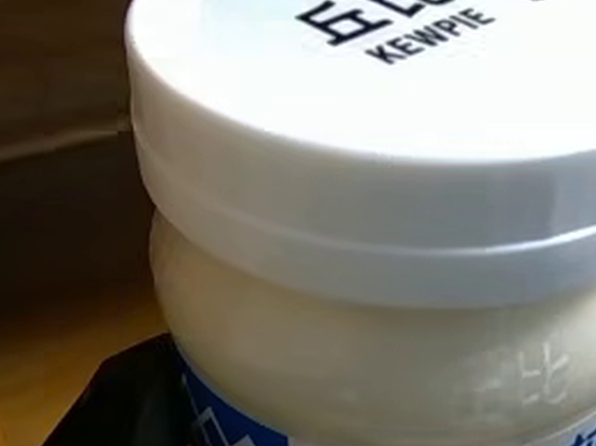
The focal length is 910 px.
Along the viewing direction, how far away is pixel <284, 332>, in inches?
2.9

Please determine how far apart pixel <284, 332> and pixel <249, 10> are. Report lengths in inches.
1.1

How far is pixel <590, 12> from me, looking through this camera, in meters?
0.081

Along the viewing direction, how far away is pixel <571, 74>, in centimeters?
7.2

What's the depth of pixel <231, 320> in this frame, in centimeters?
7.7

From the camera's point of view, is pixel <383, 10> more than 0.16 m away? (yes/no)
No.

